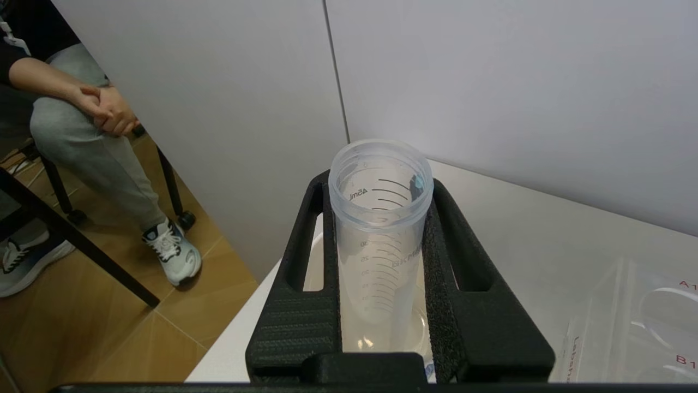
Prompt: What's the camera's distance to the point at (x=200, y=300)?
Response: The photo places the point at (x=200, y=300) at a depth of 1182 mm.

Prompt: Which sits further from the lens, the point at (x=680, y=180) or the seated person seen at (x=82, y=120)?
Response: Between the seated person seen at (x=82, y=120) and the point at (x=680, y=180), the object deeper in the scene is the seated person seen at (x=82, y=120).

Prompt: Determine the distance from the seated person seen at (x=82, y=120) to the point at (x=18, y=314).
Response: In the real scene, the seated person seen at (x=82, y=120) and the point at (x=18, y=314) are separated by 908 mm, point to point.

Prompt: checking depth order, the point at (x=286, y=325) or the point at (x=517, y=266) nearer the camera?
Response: In this photo, of the point at (x=286, y=325) and the point at (x=517, y=266), the one closer to the camera is the point at (x=286, y=325).

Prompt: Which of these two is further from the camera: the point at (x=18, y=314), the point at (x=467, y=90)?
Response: When the point at (x=18, y=314) and the point at (x=467, y=90) are compared by camera distance, the farther is the point at (x=18, y=314).

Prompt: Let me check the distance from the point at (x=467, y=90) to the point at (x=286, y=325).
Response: From the point at (x=467, y=90) to the point at (x=286, y=325) it is 241 mm.

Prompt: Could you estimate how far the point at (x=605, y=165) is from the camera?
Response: The distance from the camera to the point at (x=605, y=165) is 244 mm.

